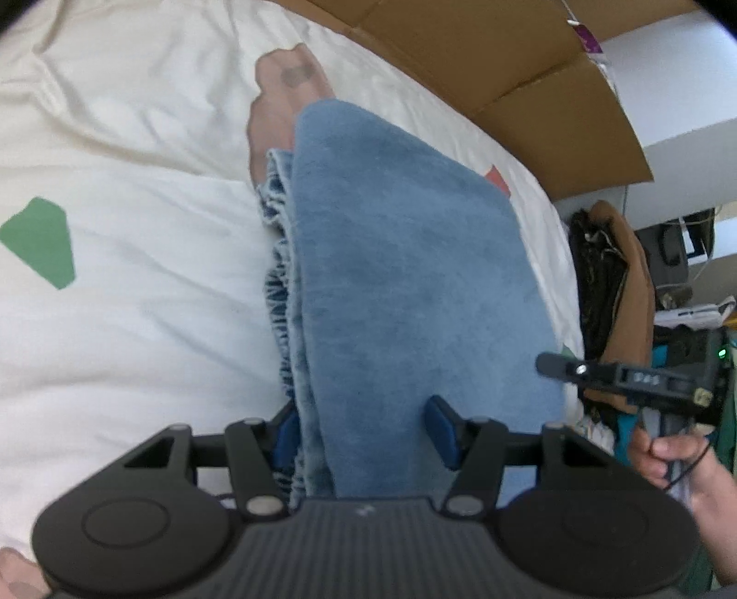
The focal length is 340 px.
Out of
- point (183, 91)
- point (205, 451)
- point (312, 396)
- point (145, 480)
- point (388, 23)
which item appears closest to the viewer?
point (145, 480)

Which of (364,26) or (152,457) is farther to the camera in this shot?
(364,26)

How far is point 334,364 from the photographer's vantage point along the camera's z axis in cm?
12.5

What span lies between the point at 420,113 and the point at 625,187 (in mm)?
416

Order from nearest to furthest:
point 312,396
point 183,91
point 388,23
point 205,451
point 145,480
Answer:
point 145,480, point 205,451, point 312,396, point 183,91, point 388,23

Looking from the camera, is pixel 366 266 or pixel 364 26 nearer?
pixel 366 266

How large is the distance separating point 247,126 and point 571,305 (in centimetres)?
50.1

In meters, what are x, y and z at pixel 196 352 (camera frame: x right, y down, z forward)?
(-0.090, 0.020, 0.161)

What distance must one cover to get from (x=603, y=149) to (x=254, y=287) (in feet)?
1.609

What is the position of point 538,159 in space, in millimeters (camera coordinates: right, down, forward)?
(256, -234, 428)

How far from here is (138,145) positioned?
0.492ft

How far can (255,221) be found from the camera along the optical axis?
0.193 metres

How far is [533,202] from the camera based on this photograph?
0.443 m

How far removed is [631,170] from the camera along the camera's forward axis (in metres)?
0.362

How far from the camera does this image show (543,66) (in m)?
0.300

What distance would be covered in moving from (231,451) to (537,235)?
0.478 meters

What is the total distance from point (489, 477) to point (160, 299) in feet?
0.549

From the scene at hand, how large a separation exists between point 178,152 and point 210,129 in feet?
0.096

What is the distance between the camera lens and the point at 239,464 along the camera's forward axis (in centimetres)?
7.2

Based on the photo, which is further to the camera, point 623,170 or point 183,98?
point 623,170

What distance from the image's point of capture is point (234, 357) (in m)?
0.173

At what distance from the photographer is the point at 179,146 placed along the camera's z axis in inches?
6.59

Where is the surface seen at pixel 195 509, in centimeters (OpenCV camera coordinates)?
(-3.4, 3.9, 5.3)
